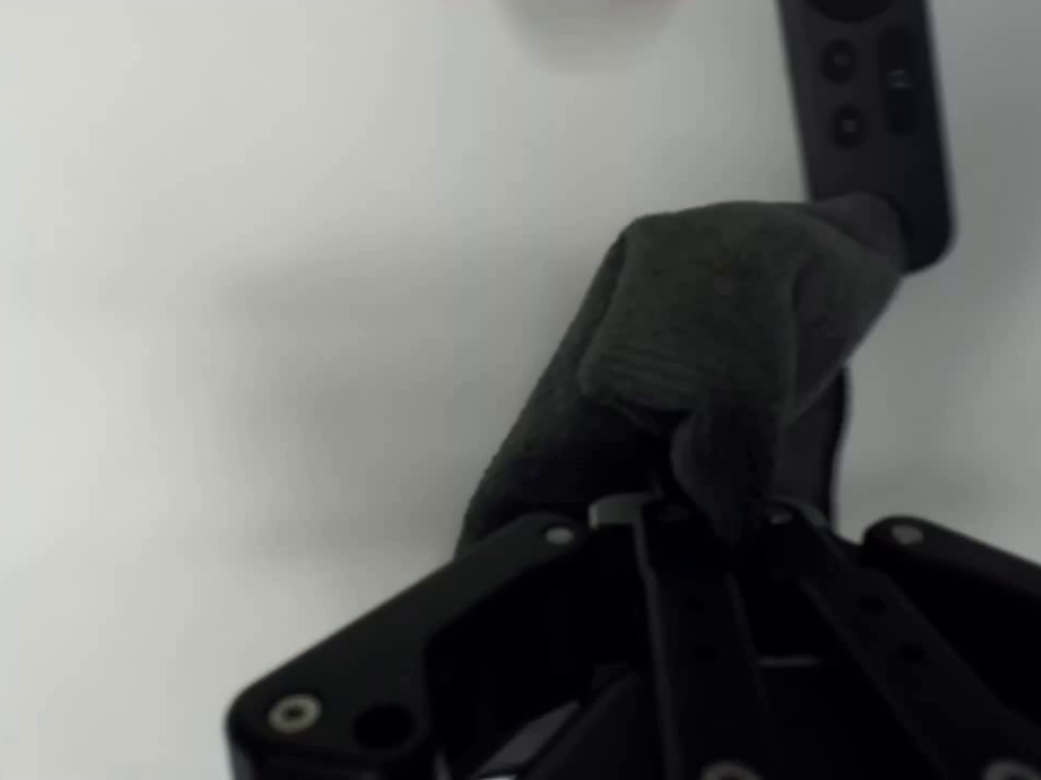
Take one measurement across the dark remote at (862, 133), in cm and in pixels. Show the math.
Physical size ≈ 4.6 cm
Edge pixels: (801, 142), (942, 123)
Size in pixels = √((942 − 801)² + (142 − 123)²) = 142 px
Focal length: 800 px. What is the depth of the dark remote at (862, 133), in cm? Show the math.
Distance = focal length × physical size / size in pixels = 800 × 4.6 / 142 = 25.9 cm
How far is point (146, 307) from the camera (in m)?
0.22
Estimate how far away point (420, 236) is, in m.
0.23
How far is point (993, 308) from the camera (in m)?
0.27
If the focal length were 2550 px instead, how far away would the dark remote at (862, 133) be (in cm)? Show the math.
Distance = focal length × physical size / size in pixels = 2550 × 4.6 / 142 = 82.6 cm
